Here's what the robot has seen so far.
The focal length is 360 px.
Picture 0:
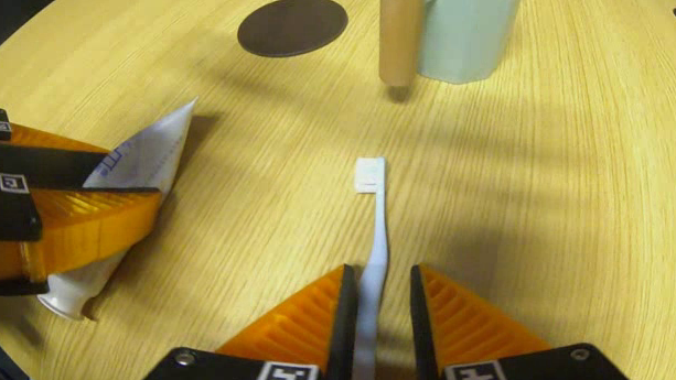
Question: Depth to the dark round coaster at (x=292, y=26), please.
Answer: 25.6 cm

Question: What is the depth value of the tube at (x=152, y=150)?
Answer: 16.8 cm

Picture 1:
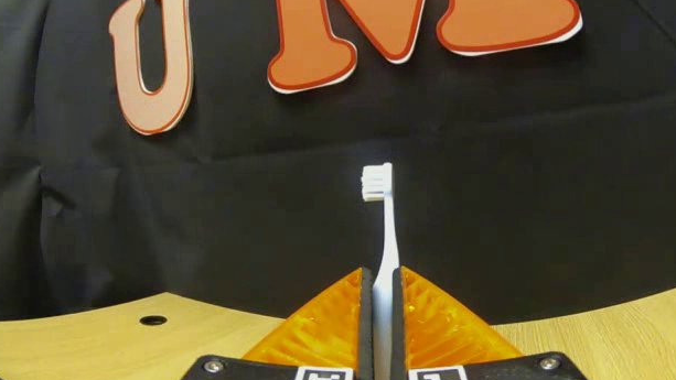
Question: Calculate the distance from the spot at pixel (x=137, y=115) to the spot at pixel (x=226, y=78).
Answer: 24.9 cm

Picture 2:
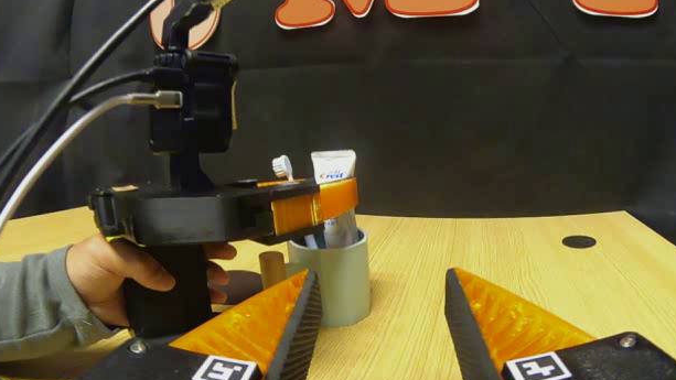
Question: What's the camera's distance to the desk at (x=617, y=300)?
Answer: 27.3 cm

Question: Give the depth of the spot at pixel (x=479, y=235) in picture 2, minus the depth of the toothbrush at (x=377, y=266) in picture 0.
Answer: 36.7 cm

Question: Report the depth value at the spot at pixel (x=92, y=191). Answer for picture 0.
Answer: 14.1 cm

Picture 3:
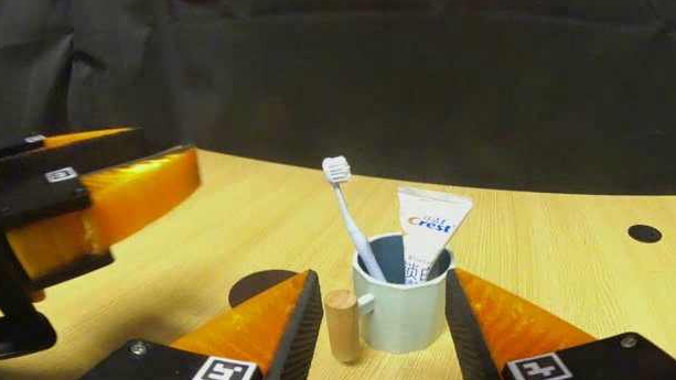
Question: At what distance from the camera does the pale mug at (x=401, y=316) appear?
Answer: 23.8 cm

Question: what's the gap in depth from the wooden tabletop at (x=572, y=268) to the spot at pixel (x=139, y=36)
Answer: 31.5 cm

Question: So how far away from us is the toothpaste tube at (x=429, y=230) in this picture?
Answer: 22.0 cm

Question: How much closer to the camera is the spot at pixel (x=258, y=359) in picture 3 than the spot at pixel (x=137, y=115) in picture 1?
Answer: 47.0 cm

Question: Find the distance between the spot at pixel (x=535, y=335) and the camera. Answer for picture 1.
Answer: 36.9 cm

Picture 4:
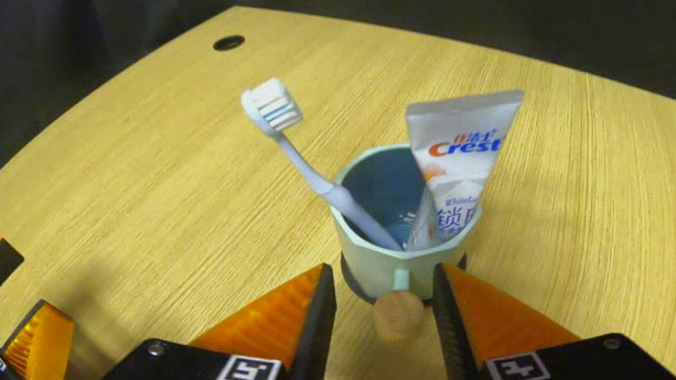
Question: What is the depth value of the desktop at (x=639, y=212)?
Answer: 21.3 cm

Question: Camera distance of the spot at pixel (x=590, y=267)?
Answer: 20.0 cm

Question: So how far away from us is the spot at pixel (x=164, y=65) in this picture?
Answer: 43.7 cm

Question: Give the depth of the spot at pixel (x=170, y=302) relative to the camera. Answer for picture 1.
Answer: 64.5 cm

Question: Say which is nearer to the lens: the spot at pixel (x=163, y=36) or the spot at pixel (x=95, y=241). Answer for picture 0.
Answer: the spot at pixel (x=95, y=241)

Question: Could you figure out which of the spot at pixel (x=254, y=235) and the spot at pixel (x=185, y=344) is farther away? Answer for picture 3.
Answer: the spot at pixel (x=254, y=235)

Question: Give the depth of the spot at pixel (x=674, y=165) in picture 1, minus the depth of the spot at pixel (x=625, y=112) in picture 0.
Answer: 6.7 cm

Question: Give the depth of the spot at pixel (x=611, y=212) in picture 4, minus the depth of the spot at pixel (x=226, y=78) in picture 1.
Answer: -22.6 cm

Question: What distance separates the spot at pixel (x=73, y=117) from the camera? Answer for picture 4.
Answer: 39.3 cm

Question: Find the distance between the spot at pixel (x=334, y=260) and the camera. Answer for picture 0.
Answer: 16.7 cm

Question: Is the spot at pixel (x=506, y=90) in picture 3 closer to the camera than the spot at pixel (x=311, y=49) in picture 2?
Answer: yes

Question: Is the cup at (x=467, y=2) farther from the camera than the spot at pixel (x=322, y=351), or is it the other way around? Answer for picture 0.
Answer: the cup at (x=467, y=2)

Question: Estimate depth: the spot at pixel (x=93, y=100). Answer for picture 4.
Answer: 41.2 cm

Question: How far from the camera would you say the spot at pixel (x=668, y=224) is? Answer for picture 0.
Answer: 14.3 cm

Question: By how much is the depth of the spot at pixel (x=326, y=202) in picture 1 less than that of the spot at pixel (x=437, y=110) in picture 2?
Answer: 9.9 cm

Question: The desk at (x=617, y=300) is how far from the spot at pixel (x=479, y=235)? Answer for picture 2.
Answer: 26.9 cm

